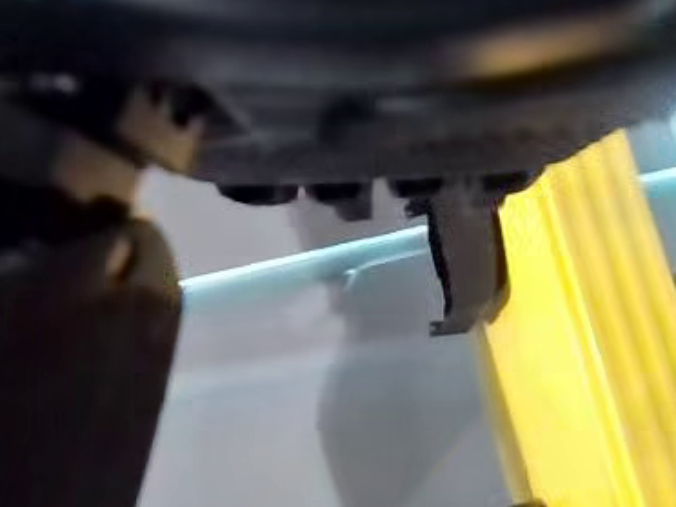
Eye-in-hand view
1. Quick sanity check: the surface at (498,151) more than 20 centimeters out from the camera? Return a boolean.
false
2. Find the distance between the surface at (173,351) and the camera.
8.2 centimeters
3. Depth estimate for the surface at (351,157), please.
7.5 centimeters
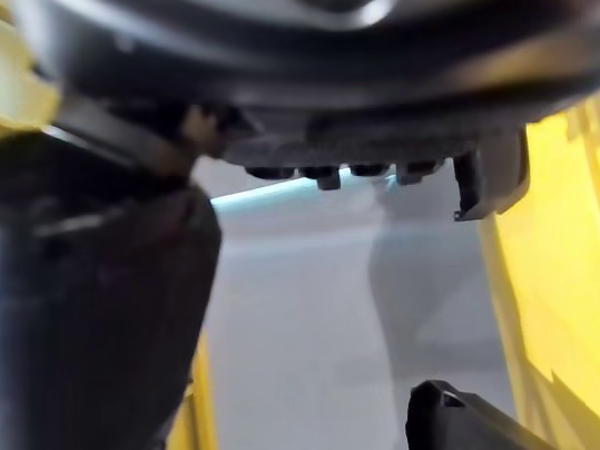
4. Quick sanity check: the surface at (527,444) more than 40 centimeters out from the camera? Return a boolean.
false
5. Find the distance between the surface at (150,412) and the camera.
6.6 centimeters
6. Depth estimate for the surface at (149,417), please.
6.6 centimeters
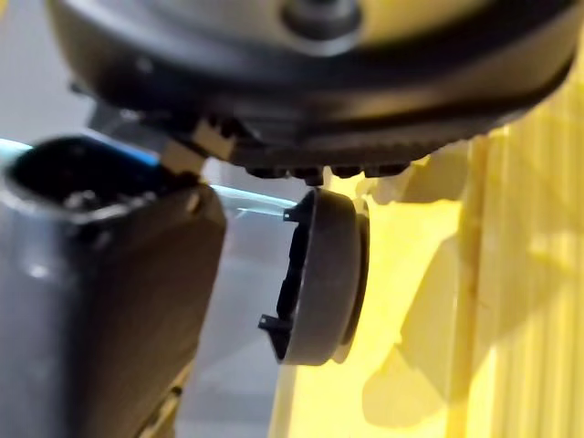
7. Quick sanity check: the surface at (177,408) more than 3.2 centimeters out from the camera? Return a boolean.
true
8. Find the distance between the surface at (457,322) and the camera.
9.5 centimeters
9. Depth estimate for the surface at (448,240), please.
10.8 centimeters
